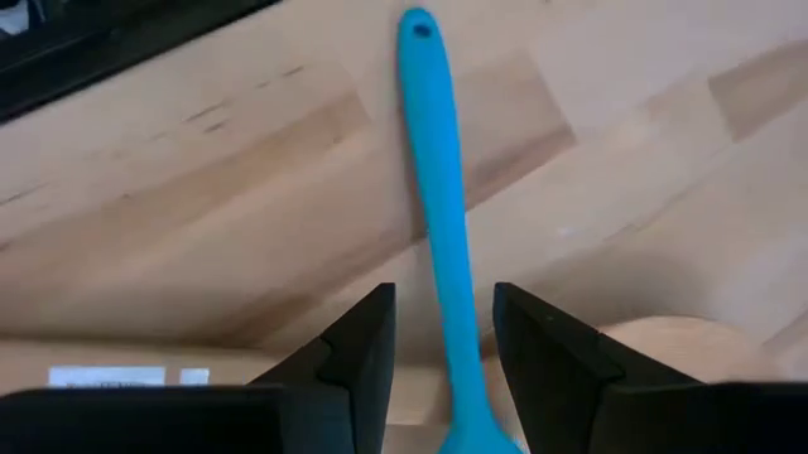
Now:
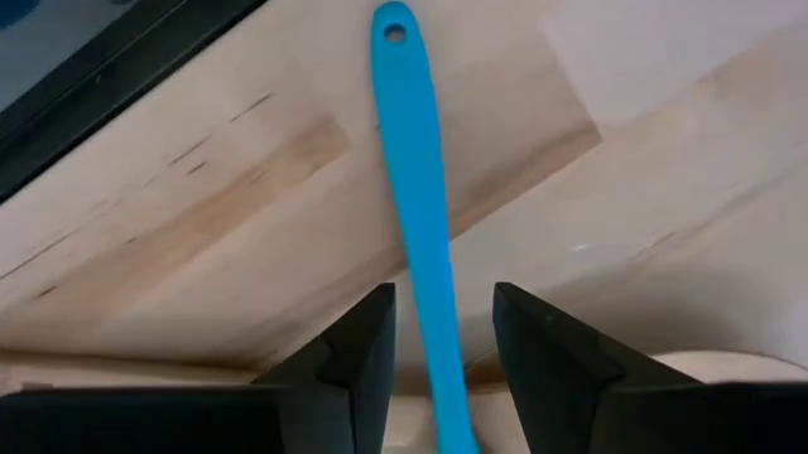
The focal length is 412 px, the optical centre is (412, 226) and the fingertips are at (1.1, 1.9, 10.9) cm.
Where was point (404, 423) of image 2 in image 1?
[416, 398]
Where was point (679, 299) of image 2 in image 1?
[639, 278]
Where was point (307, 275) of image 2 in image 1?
[320, 244]
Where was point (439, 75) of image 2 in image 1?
[452, 74]
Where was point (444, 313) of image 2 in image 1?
[461, 287]
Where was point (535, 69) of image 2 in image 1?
[525, 80]
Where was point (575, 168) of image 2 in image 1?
[555, 163]
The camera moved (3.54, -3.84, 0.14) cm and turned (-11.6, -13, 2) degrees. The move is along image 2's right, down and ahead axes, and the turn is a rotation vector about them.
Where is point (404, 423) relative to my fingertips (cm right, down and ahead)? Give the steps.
In image 1: (416, 398)
Lens distortion: small
Without the rotation = (416, 398) rotated by (11.6, 13, -2) degrees = (513, 308)
Parallax in y = 308 − 423 = -115 px
Pixels from centre = 308 − 226 = 82 px
Depth = (focal length × move down − pixels from centre × move ahead) / parallax = (412 × (-3.84) − 82 × 0.14) / (-115) = (-1582.08 − 11.48) / (-115) = -1593.56 / (-115) = 13.9 cm
Right of the camera = (x − centre x) × depth / focal length = (404 − 412) × 13.9 / 412 = -0.3 cm
Down from the camera = (y − centre y) × depth / focal length = (423 − 226) × 13.9 / 412 = 6.6 cm
From the fingertips = (right, down, depth) − fingertips = (-0.3, 6.6, 13.9) − (1.1, 1.9, 10.9) = (-1.4, 4.7, 3.0) cm
Between the fingers? no
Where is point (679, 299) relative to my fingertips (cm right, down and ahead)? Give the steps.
In image 1: (639, 278)
Lens distortion: small
Without the rotation = (639, 278) rotated by (11.6, 13, -2) degrees = (781, 184)
Parallax in y = 184 − 299 = -115 px
Pixels from centre = 184 − 226 = -42 px
Depth = (focal length × move down − pixels from centre × move ahead) / parallax = (412 × (-3.84) − (-42) × 0.14) / (-115) = (-1582.08 − (-5.88)) / (-115) = -1576.2 / (-115) = 13.7 cm
Right of the camera = (x − centre x) × depth / focal length = (679 − 412) × 13.7 / 412 = 8.9 cm
Down from the camera = (y − centre y) × depth / focal length = (299 − 226) × 13.7 / 412 = 2.4 cm
From the fingertips = (right, down, depth) − fingertips = (8.9, 2.4, 13.7) − (1.1, 1.9, 10.9) = (7.8, 0.5, 2.8) cm
Between the fingers? no
